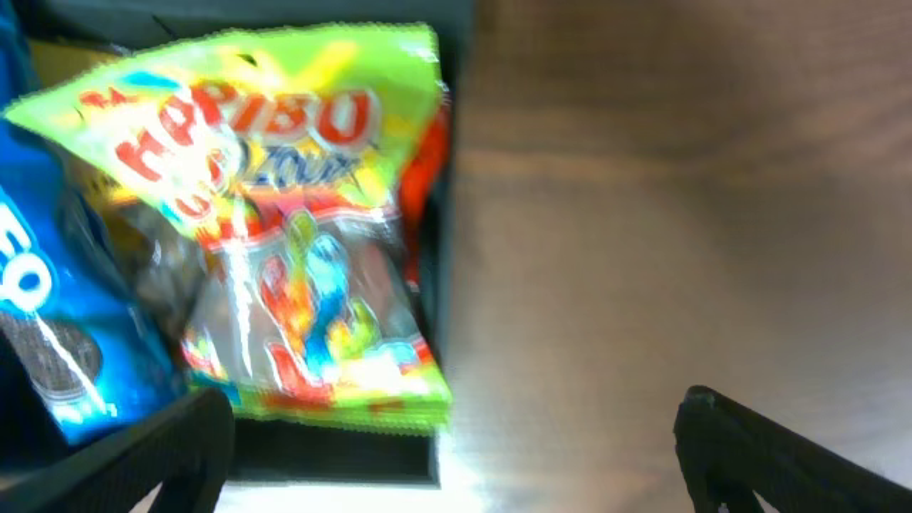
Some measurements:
**Left or right: where is the Haribo bag near [254, 127] relative to the jaws?
A: left
B: right**
A

**How far does the blue packet sit to either side of the jaws?
A: 138 millimeters to the right
B: 138 millimeters to the left**
B

**According to the camera on the gripper, do we move up or down to point at the Haribo bag near [254, 127]?
A: down
B: up**
B

